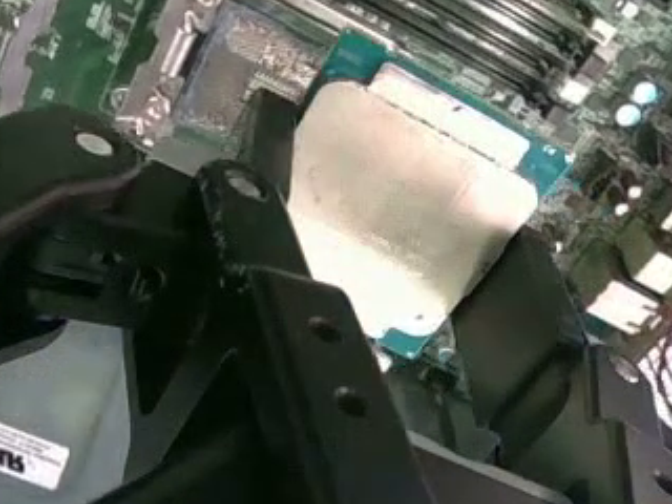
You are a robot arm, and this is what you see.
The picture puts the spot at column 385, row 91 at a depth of 136 mm.
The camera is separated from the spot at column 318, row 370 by 83 mm.
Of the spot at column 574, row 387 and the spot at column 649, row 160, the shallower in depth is the spot at column 574, row 387.
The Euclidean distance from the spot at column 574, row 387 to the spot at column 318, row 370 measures 53 mm.
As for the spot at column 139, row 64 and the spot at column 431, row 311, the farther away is the spot at column 139, row 64.
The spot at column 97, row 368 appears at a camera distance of 290 mm.
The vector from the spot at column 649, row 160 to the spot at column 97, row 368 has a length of 213 mm.
